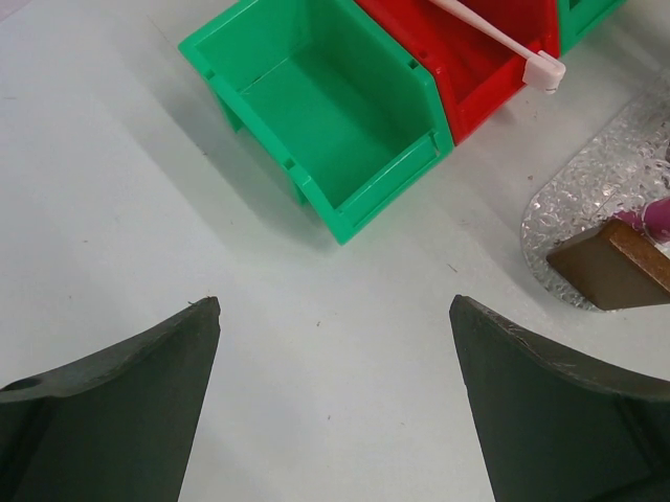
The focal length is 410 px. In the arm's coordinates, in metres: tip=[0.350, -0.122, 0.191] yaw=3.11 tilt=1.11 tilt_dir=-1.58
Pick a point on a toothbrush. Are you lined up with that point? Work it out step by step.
Toothbrush: pixel (545, 72)
Spot straight below the gripper: (346, 328)
Offset right in the image ≈ 0.152 m
Offset up in the image ≈ 0.183 m
Image right, in the arm's axes = (cos(yaw), sin(yaw)) = (cos(3.11), sin(3.11)) = (-1.000, 0.032)
Image up, in the arm's axes = (-sin(yaw), cos(yaw)) = (-0.032, -1.000)
Move = offset right * image right + offset up * image up = 0.152 * (-1.000, 0.032) + 0.183 * (-0.032, -1.000) = (-0.158, -0.178) m
Goal = tip + move = (0.350, -0.122) + (-0.158, -0.178) = (0.192, -0.300) m
Distance to move = sqrt((-0.158)^2 + (-0.178)^2) = 0.238 m
Lined up (within 0.02 m)? 0.238 >= 0.02, so no
